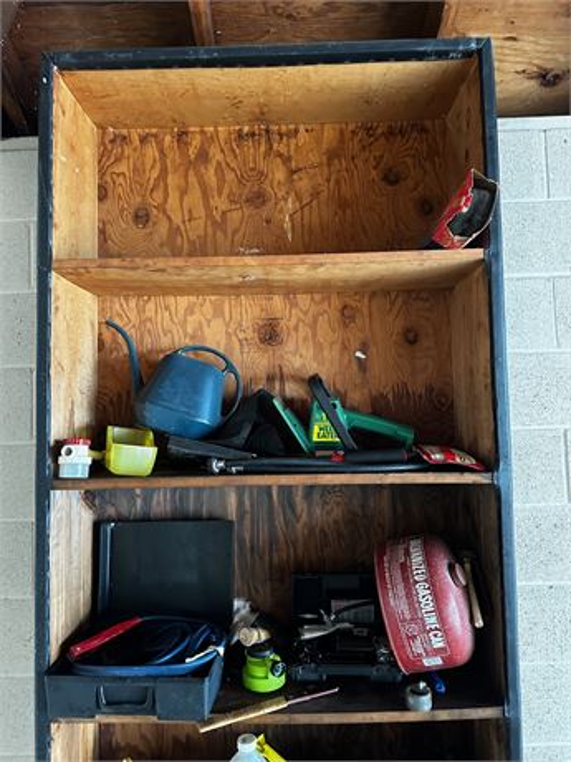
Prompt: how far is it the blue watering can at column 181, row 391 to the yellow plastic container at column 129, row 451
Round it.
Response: 0.2 metres

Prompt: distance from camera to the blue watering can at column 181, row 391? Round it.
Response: 2.0 metres

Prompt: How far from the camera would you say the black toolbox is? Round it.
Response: 2.1 metres

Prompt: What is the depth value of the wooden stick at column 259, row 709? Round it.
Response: 1.9 metres

